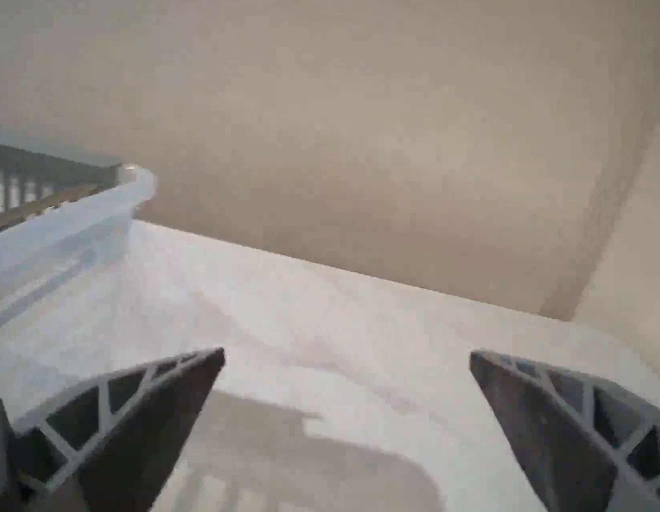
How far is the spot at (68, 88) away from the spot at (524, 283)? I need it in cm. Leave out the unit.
128.0
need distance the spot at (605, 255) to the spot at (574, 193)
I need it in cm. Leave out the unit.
20.4
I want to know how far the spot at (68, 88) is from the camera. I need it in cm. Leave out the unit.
88.7
